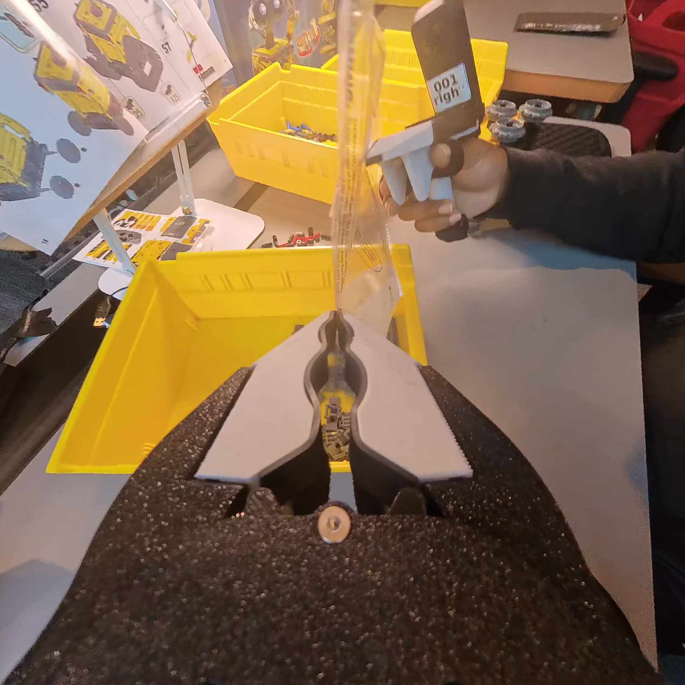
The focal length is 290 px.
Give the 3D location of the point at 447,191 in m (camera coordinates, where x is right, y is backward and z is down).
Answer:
(0.111, -0.304, -0.160)

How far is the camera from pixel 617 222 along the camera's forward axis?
35.0 centimetres

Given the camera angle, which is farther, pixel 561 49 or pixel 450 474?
pixel 561 49

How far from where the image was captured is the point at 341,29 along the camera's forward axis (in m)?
0.099

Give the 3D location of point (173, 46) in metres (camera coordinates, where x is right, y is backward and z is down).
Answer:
(-0.185, -0.314, -0.324)

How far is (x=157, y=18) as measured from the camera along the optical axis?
30.1cm

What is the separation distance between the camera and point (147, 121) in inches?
11.61

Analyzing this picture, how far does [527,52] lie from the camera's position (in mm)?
604

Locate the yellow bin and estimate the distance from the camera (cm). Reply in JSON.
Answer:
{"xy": [155, 355], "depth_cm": 30.5}

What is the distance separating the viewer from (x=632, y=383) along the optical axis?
1.041ft

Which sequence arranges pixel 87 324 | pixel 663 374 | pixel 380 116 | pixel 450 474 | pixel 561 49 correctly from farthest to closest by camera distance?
pixel 561 49 > pixel 380 116 > pixel 87 324 > pixel 663 374 > pixel 450 474

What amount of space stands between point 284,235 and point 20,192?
11.39 inches

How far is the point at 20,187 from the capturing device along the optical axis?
8.64 inches

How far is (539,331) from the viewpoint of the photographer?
0.355 metres

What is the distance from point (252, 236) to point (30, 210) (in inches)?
10.26

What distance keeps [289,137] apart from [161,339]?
327mm

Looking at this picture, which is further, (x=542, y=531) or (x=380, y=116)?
(x=380, y=116)

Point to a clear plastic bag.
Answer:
(361, 207)

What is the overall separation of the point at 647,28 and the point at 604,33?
171 mm
